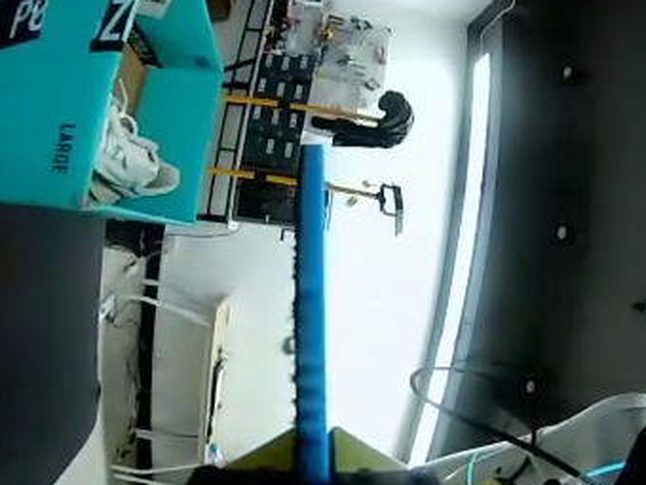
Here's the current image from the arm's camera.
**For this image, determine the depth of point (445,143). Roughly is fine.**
~3.4 m.

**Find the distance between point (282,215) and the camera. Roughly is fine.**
~2.7 m.

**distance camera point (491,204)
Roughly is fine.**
~3.1 m.

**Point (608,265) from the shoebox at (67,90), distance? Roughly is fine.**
~3.2 m.

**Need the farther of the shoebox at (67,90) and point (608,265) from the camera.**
Point (608,265).

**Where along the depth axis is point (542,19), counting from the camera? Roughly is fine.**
~3.1 m.

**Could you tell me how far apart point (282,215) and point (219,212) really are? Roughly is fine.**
~0.6 m.

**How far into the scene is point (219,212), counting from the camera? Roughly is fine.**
~3.0 m.

